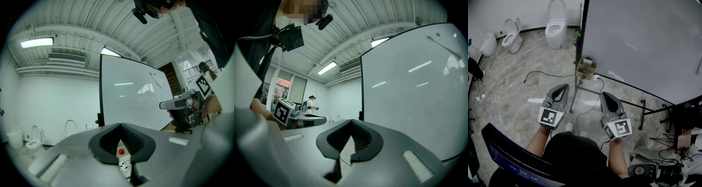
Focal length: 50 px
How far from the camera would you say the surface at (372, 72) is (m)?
about 0.4 metres
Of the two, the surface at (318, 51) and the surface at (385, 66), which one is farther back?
the surface at (318, 51)
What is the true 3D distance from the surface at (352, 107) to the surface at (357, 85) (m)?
about 1.1 metres
